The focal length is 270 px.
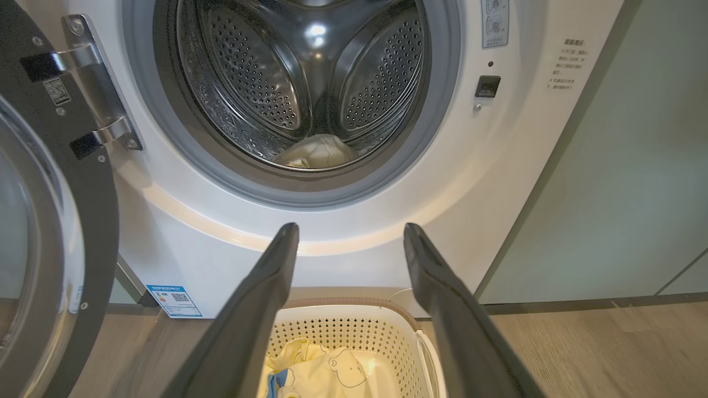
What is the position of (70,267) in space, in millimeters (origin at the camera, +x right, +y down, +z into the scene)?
(-209, 55, 191)

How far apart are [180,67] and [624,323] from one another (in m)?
0.986

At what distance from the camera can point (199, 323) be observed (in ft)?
1.867

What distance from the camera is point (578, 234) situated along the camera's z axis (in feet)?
1.338

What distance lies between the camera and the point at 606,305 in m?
0.624

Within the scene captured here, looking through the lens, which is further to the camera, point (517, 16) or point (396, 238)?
point (396, 238)

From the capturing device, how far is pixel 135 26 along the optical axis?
0.239 m

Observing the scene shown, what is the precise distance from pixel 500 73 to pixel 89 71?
41.2 cm

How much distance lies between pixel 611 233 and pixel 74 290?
0.657 meters

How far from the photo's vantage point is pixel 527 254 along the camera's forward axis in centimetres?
43.3

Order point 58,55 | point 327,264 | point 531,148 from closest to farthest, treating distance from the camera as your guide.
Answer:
1. point 58,55
2. point 531,148
3. point 327,264

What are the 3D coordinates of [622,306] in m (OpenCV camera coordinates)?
(0.660, 0.275, 0.621)

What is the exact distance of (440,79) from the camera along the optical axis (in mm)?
277

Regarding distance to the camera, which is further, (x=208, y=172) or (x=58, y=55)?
(x=208, y=172)

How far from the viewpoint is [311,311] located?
1.492ft

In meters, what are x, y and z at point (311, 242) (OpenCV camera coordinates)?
(-0.062, 0.077, 0.423)

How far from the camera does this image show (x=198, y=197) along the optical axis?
1.209ft

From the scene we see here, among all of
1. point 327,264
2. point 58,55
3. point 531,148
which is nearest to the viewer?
point 58,55

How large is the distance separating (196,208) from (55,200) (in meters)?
0.204

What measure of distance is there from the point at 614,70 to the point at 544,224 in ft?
0.716

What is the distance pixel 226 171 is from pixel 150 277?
0.885 feet

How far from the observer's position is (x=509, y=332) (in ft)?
1.865
